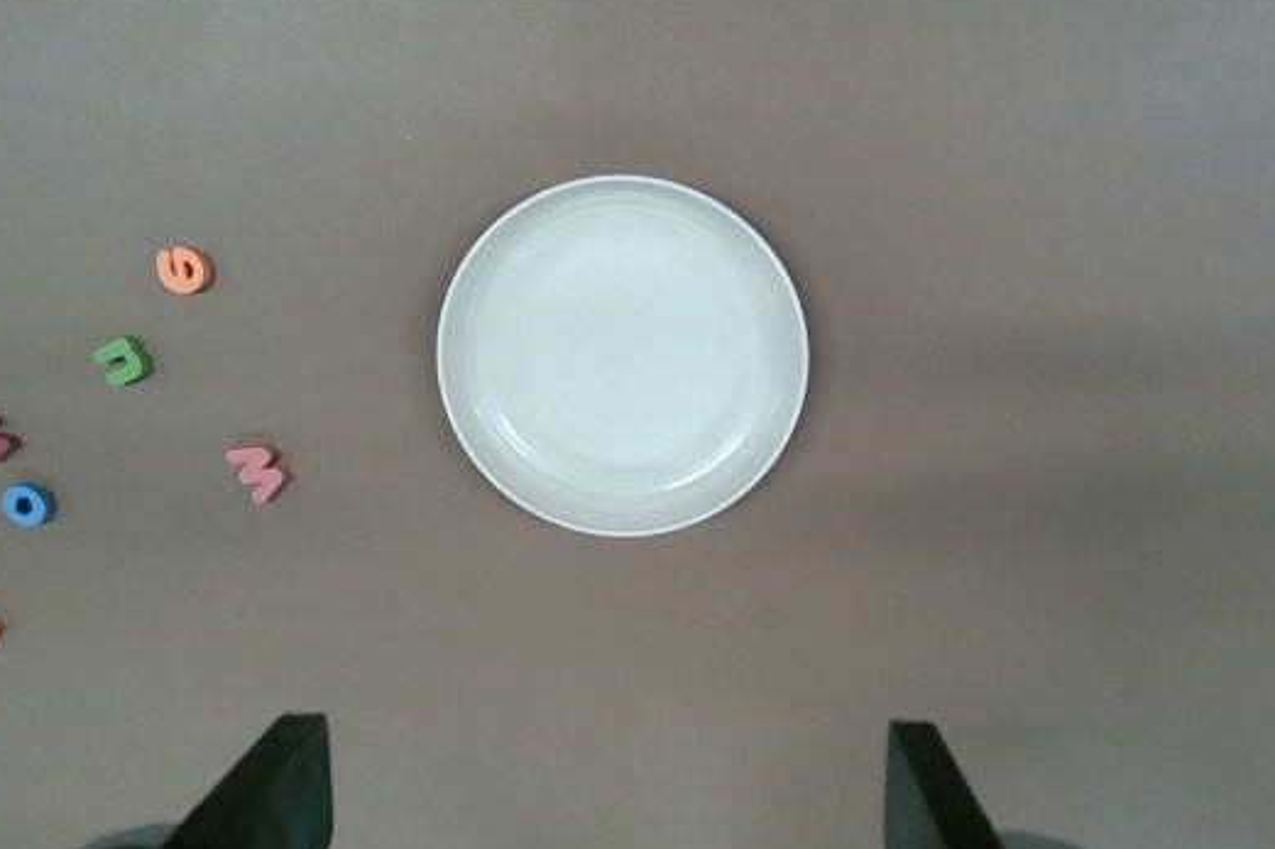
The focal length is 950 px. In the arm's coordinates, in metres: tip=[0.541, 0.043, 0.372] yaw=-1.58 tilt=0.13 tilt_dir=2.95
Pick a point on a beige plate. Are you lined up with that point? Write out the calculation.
Beige plate: at (620, 358)
Going straight down, the gripper lands at: (667, 345)
Gap right in the image ≈ -0.026 m
Gap up in the image ≈ -0.007 m
Image right, in the arm's axes = (cos(yaw), sin(yaw)) = (cos(-1.58), sin(-1.58)) = (-0.009, -1.000)
Image up, in the arm's axes = (-sin(yaw), cos(yaw)) = (1.000, -0.009)
Move = gap right × image right + gap up × image up = -0.026 × (-0.009, -1.000) + (-0.007) × (1.000, -0.009) = (-0.007, 0.026) m
Goal = tip + move = (0.541, 0.043) + (-0.007, 0.026) = (0.534, 0.069) m
Length of the move = √((-0.007)² + 0.026²) = 0.027 m
Lined up (within 0.02 m)? 0.027 ≥ 0.02, so no
